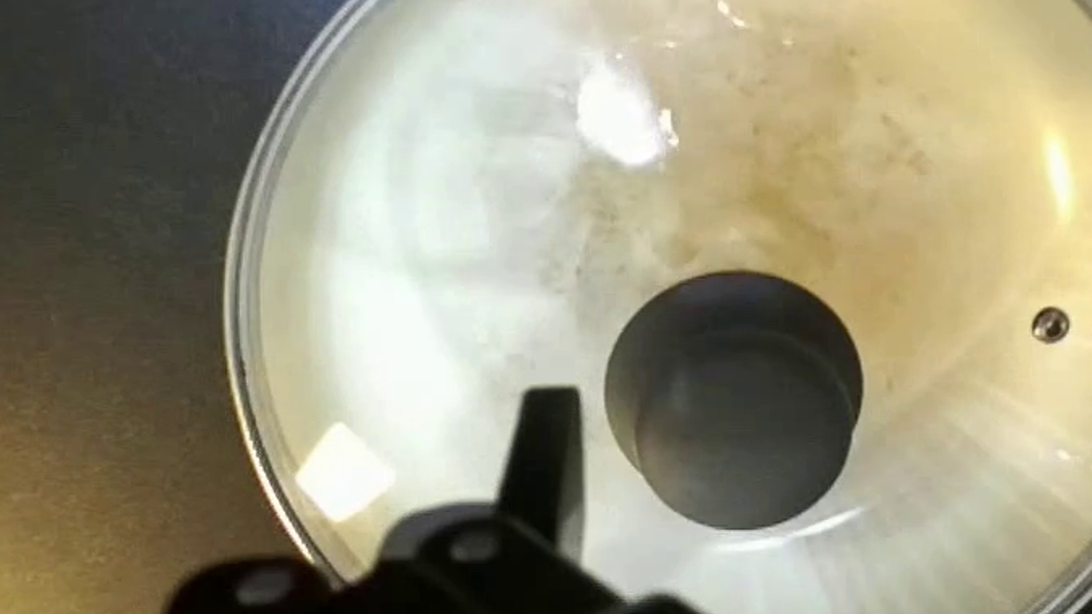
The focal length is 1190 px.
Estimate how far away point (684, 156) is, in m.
0.369
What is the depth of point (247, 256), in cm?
31.3
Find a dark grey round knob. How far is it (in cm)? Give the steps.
Pixel: (742, 425)
Edges: (660, 292), (818, 499)
Size in pixels = √((818 - 660)² + (499 - 292)²) = 260 px
Physical size ≈ 6.4 cm
Depth = focal length × physical size / size in pixels = 1190 × 6.4 / 260 = 29.3 cm
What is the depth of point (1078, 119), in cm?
33.8
